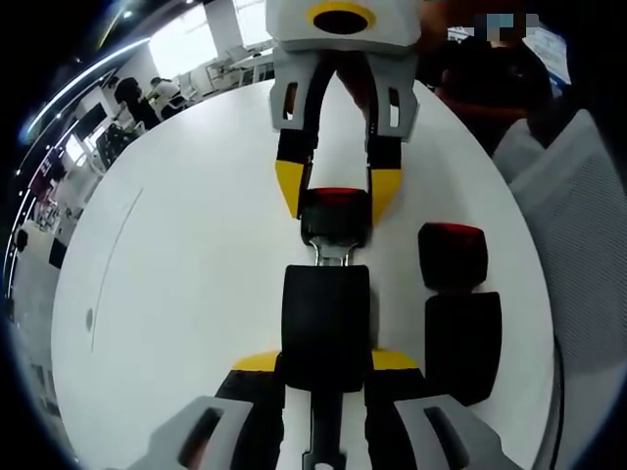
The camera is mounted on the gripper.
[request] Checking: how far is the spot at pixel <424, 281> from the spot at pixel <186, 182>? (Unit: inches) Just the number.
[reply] 11.9
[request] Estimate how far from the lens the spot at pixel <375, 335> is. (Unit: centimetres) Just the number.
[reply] 12.8
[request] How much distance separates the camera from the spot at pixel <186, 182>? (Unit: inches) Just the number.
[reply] 9.1
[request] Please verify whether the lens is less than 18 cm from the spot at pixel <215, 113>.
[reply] No
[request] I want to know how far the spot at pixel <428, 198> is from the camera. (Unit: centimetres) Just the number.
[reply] 17.6
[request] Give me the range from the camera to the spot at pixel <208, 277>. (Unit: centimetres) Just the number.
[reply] 16.1
